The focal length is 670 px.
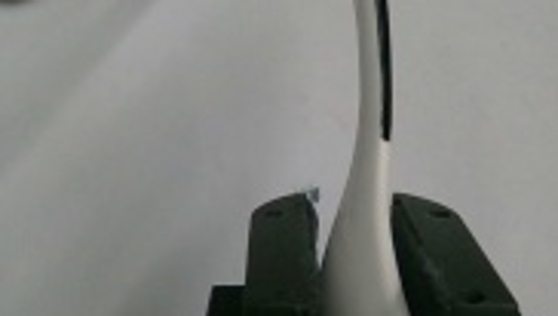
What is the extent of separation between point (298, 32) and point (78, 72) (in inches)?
2.69

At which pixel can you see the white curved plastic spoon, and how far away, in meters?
[375, 222], 0.092 meters

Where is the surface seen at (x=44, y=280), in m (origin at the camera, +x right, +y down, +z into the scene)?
(-0.059, 0.031, 0.165)

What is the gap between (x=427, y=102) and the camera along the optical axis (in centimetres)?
20.5

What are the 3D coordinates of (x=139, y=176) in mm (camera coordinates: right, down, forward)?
(-38, 5, 183)

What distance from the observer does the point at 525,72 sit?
0.215 metres

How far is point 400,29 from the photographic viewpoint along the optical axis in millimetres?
219

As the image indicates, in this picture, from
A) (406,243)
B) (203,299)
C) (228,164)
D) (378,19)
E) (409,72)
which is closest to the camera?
(406,243)

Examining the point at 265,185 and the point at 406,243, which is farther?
the point at 265,185

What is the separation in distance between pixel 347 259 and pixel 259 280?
0.014 meters

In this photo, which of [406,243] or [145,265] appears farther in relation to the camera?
[145,265]

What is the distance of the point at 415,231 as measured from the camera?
0.306 ft

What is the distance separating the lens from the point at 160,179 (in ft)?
0.600

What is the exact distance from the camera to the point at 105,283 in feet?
0.546

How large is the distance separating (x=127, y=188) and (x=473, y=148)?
0.101 meters

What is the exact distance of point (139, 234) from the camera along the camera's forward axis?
0.174m

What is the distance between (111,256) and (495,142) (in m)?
0.116

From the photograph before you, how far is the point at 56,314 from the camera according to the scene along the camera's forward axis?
0.529 ft
